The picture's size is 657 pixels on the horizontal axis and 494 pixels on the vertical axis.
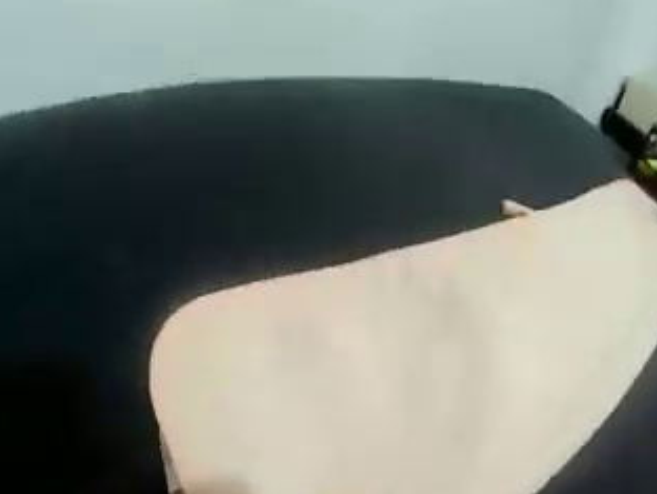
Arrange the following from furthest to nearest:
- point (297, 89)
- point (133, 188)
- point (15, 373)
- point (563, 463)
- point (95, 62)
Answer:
point (297, 89) → point (95, 62) → point (133, 188) → point (563, 463) → point (15, 373)

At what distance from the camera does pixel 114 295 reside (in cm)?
20.7

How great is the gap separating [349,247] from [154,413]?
0.16 metres

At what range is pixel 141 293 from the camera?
0.21 m

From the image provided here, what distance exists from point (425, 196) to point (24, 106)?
14.71 inches

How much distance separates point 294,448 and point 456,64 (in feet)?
2.09

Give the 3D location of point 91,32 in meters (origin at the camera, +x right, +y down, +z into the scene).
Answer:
(-0.203, -0.211, 0.339)

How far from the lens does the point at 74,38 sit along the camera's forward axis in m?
0.33

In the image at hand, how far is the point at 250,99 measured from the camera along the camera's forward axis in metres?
0.42

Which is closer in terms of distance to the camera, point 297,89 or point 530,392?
point 530,392

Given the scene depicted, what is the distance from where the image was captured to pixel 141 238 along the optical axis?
242 mm

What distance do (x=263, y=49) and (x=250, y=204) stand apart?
0.26 meters

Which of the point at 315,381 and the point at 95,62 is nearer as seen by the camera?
the point at 315,381

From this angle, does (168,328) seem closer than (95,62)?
Yes

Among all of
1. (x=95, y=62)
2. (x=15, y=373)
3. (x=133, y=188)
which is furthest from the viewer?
(x=95, y=62)

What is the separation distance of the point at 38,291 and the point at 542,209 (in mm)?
433

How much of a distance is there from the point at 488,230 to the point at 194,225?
0.22 meters

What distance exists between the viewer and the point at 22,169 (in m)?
0.27

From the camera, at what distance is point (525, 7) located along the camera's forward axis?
61.7cm

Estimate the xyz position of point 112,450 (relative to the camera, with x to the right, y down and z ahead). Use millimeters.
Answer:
(-84, 81, 148)

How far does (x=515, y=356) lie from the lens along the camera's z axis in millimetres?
244

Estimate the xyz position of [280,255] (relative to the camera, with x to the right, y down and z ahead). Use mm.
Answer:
(-28, 5, 259)

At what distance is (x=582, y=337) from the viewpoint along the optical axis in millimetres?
280
